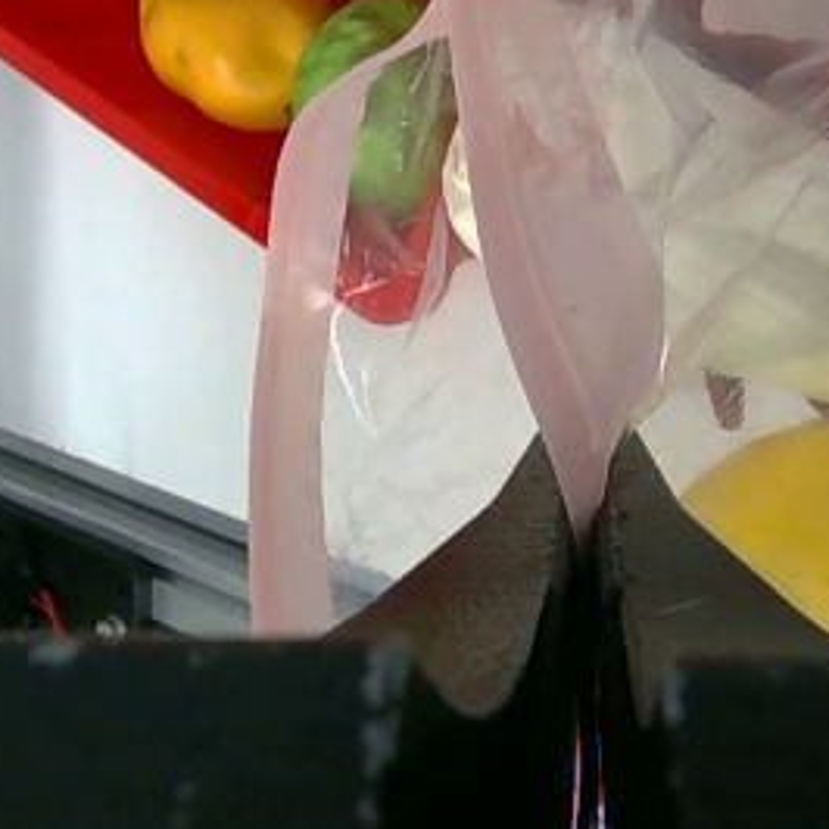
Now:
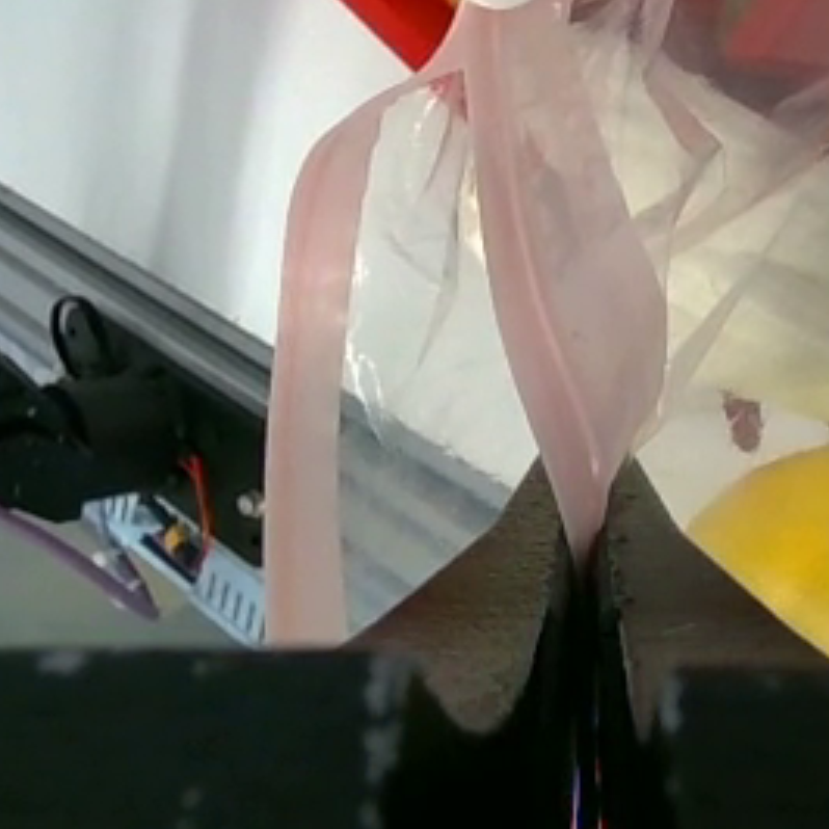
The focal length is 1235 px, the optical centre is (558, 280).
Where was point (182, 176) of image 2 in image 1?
out of view
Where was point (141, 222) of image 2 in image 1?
out of view
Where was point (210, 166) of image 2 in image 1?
[8, 301]
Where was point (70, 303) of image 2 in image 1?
out of view
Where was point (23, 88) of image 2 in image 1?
out of view
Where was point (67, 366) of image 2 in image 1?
out of view
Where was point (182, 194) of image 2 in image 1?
out of view
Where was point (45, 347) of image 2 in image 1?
out of view
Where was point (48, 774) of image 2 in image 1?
on the gripper
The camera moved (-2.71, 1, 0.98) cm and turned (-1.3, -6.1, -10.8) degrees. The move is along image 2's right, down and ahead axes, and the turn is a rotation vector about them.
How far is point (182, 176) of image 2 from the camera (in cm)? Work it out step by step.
Match in image 1: out of view, so can't triangulate
Depth ≈ 66.5 cm
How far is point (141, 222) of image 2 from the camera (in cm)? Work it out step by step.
Match in image 1: out of view, so can't triangulate
Depth ≈ 69.0 cm
